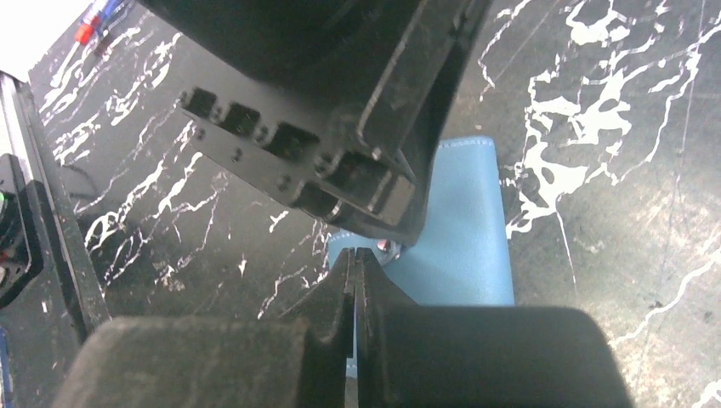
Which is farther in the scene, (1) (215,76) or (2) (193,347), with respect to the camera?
(1) (215,76)

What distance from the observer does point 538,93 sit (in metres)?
0.18

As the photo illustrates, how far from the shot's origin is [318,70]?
0.238 ft

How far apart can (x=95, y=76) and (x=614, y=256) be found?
497mm

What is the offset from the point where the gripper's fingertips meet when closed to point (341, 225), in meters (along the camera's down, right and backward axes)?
(-0.015, -0.003, 0.062)

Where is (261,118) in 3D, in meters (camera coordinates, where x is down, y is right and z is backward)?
(-0.019, -0.022, -0.080)

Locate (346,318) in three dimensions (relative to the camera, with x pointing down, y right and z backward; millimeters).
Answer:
(23, -3, -77)

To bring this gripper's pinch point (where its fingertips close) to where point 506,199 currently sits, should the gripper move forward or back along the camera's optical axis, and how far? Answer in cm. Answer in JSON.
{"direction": "forward", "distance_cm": 2.1}

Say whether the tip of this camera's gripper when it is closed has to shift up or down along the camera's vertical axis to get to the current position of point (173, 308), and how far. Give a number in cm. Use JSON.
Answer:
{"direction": "down", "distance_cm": 4.4}

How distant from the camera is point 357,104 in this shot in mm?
64

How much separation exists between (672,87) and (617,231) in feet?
0.23

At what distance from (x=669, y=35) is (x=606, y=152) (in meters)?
0.07

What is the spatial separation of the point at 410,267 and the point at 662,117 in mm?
126

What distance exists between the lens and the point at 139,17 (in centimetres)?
41.1

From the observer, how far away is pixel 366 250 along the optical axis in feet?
0.45

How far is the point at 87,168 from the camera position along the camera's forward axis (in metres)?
0.33

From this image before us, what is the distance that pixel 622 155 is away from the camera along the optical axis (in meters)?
0.16

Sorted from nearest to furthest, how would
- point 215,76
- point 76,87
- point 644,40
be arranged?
point 215,76, point 644,40, point 76,87

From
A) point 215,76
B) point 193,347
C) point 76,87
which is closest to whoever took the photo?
point 193,347

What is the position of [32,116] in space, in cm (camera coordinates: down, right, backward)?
(-10.7, -38.8, -43.0)

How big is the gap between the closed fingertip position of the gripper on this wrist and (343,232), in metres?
0.03

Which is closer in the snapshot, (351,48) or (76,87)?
(351,48)

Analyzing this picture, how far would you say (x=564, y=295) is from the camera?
0.482ft

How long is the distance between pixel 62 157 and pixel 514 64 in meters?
0.41

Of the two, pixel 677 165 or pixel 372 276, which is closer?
pixel 372 276

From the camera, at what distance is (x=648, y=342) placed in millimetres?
131

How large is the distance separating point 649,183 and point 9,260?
0.46 metres
